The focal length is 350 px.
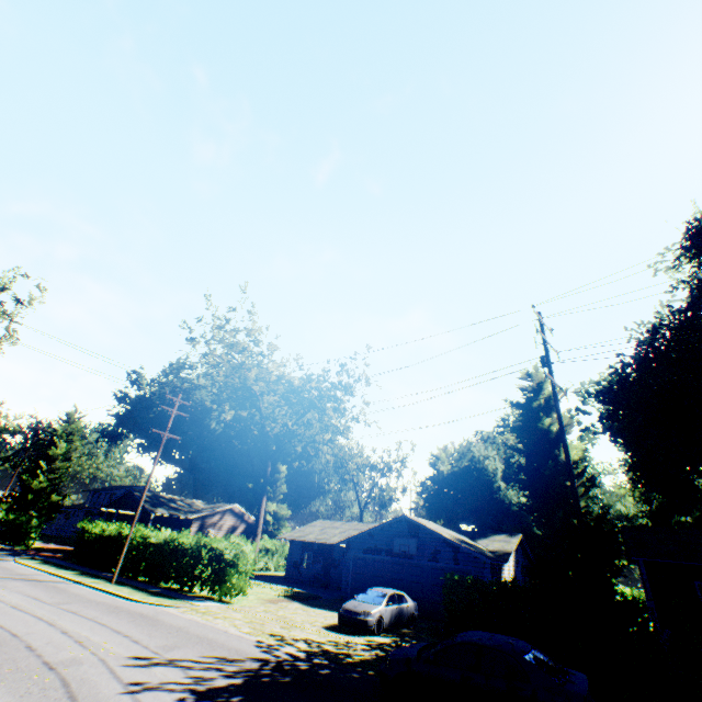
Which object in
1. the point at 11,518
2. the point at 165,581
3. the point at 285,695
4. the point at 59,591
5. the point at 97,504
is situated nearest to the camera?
the point at 285,695

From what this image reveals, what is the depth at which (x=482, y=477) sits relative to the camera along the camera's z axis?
2057 inches

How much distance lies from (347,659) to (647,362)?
3133cm

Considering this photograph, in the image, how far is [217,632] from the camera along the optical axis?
522 inches

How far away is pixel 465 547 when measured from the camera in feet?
71.5

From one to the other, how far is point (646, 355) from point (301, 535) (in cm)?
3490

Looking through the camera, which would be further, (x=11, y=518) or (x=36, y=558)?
(x=11, y=518)

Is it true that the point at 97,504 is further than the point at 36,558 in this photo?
Yes

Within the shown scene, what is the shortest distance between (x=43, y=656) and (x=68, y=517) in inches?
3328

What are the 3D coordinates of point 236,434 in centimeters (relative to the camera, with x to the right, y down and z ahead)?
(-2077, 1520, 6359)

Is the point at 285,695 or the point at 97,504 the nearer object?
the point at 285,695

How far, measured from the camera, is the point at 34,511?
1917 inches

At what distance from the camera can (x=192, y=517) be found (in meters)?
39.6

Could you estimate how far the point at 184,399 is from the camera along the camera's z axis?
67.7 metres

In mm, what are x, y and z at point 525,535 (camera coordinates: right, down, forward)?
(17118, 18084, 34344)

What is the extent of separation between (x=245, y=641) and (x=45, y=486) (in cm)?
5612

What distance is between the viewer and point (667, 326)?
29.1m

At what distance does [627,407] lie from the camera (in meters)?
28.0

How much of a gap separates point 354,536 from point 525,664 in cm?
1969

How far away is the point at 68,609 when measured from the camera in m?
14.2

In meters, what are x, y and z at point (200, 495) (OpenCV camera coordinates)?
(-31.26, 29.90, 72.75)

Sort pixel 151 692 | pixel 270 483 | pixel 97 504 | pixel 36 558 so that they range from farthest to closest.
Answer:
pixel 97 504
pixel 270 483
pixel 36 558
pixel 151 692

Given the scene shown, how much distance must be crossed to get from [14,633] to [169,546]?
1305cm
